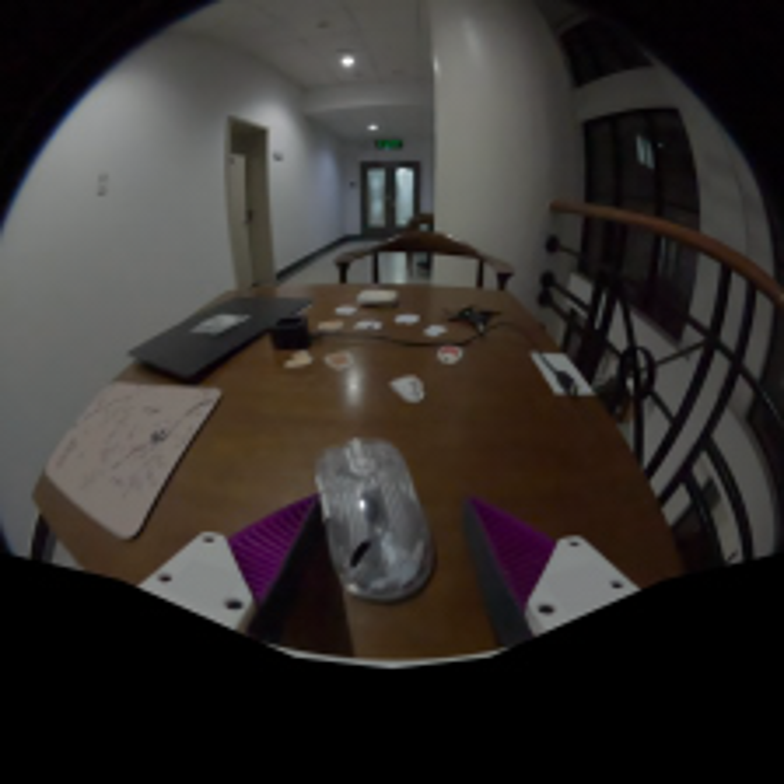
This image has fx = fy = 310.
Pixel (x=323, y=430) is 0.000 m above the table.
